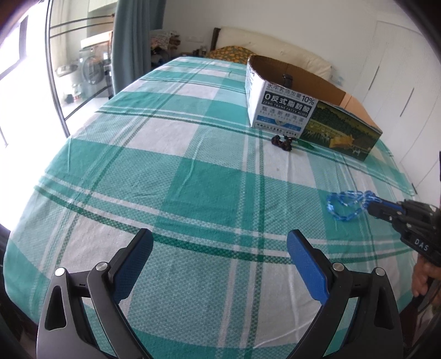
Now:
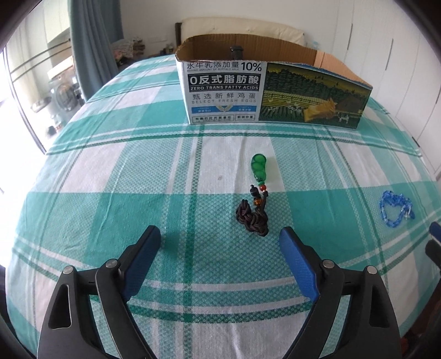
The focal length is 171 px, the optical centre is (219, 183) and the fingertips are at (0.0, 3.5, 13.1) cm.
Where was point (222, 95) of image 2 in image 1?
[281, 113]
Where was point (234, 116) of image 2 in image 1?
[284, 130]
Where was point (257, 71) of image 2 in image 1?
[310, 104]
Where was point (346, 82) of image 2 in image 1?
[365, 126]
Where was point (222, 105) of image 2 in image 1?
[279, 120]
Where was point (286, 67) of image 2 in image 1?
[329, 106]
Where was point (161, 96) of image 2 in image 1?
[221, 97]
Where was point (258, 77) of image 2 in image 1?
[310, 108]
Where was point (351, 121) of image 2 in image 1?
[361, 154]
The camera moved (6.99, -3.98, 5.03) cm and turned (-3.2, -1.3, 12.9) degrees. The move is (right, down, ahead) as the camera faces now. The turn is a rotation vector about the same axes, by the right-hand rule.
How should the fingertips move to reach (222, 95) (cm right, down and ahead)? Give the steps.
In image 1: (281, 113)
Lens distortion: too large to triangulate
Depth ≈ 17.0 cm
Right of the camera ≈ 0.3 cm
Down from the camera ≈ -9.5 cm
From the fingertips = (right, down, depth) - fingertips = (0.3, -9.5, 17.0) - (0.0, 3.5, 13.1) = (0.3, -13.0, 3.9) cm
Between the fingers? no
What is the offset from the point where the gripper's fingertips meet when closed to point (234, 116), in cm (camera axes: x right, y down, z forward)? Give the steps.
In image 1: (284, 130)
Lens distortion: too large to triangulate
Depth ≈ 19.3 cm
Right of the camera ≈ 1.8 cm
Down from the camera ≈ -8.0 cm
From the fingertips = (right, down, depth) - fingertips = (1.8, -8.0, 19.3) - (0.0, 3.5, 13.1) = (1.8, -11.5, 6.2) cm
Between the fingers? no
